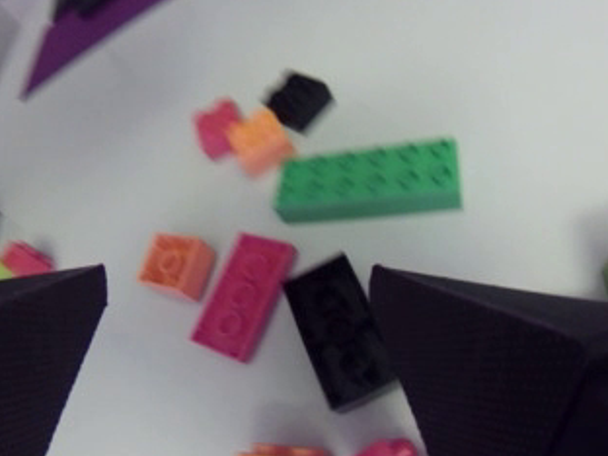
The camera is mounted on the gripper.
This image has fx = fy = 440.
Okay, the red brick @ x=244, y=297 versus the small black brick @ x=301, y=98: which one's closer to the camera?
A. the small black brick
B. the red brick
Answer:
B.
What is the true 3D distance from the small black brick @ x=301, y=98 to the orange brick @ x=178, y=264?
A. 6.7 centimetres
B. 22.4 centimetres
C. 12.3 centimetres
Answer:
C.
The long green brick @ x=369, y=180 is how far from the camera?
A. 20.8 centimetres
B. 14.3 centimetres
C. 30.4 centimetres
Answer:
A.
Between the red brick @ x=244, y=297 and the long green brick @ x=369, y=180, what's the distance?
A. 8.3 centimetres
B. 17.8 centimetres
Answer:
A.
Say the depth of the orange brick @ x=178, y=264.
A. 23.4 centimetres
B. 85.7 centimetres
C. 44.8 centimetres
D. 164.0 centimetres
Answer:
A.
